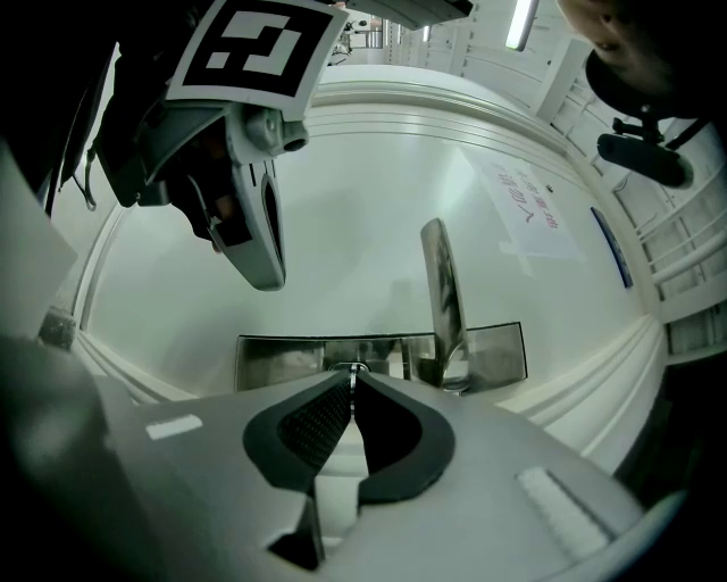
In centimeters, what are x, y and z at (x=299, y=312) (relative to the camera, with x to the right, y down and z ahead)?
(-6.7, 2.7, 17.5)

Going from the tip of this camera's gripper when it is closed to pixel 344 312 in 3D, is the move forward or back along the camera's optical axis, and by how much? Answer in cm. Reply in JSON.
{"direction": "forward", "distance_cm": 6.8}

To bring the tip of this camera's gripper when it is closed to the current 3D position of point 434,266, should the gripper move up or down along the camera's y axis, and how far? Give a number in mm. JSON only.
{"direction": "up", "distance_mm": 69}

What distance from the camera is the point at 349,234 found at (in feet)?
0.682

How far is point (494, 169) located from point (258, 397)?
500 millimetres

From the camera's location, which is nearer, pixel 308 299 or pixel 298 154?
pixel 308 299

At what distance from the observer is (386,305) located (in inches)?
6.94

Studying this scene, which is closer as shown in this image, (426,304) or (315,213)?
(426,304)

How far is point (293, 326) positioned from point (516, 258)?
12.03 inches

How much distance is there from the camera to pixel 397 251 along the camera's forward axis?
0.651 ft

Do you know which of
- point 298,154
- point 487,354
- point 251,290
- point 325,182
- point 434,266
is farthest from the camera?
point 298,154

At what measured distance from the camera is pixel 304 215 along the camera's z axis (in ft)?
0.726

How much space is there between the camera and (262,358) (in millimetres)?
156

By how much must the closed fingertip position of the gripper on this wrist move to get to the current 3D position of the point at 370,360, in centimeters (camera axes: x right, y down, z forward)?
(1.5, 1.8, 4.9)

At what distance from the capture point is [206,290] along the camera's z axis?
18.4 centimetres

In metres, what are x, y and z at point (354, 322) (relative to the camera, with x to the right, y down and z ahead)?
(-0.007, 0.036, 0.171)

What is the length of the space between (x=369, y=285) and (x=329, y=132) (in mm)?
394

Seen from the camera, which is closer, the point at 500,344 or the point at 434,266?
the point at 434,266

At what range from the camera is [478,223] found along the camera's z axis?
8.49 inches

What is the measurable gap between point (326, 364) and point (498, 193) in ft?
1.262

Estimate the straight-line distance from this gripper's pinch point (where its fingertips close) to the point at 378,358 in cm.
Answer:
5.6

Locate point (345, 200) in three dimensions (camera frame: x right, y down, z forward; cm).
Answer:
(-2.3, -12.3, 22.9)

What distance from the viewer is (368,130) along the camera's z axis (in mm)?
319

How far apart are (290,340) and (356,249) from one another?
12.5 centimetres

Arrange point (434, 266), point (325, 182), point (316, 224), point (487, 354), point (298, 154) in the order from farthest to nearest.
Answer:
point (298, 154) > point (325, 182) > point (316, 224) > point (487, 354) > point (434, 266)

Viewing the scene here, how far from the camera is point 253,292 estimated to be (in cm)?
18.3

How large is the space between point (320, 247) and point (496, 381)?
0.833 ft
